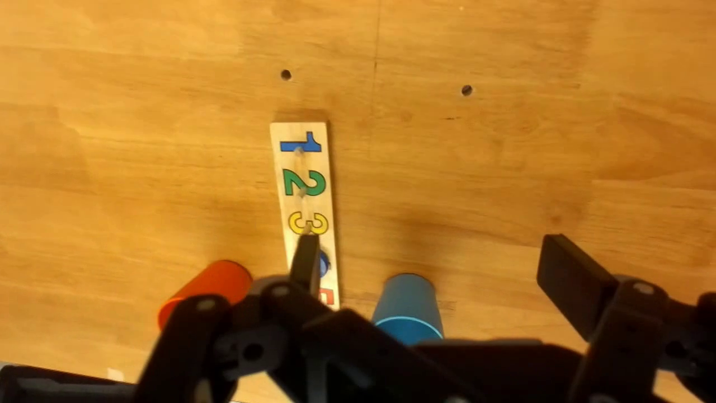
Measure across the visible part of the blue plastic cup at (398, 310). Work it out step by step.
Actual size ≈ 6.6 cm
Edges: (372, 316), (437, 303)
Size in the image = √((437 − 372)² + (316 − 303)²) = 66 px
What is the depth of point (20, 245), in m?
0.504
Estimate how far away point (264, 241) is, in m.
0.446
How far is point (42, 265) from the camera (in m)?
0.512
